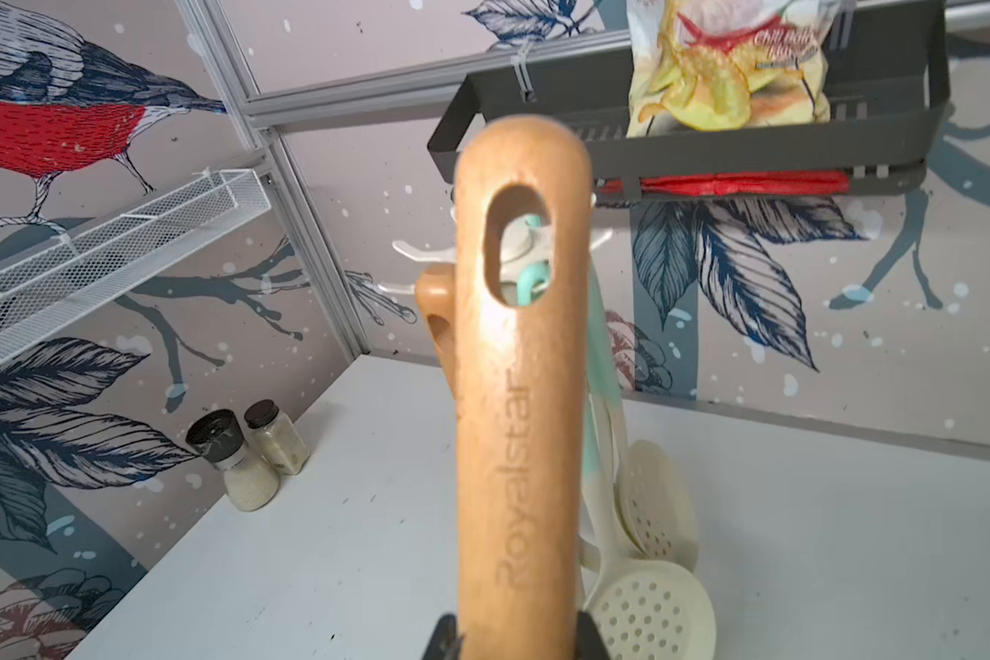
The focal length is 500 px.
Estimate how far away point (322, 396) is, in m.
0.873
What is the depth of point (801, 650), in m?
0.432
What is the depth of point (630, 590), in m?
0.335
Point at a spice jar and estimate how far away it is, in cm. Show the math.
Location: (217, 437)
Edges: (202, 417), (267, 503)
Apparent size = sqrt((267 - 202)^2 + (503 - 417)^2) = 108 px
Real size: about 13.9 cm
Distance from the camera = focal length * real size / apparent size = 500 * 13.9 / 108 = 64.4 cm
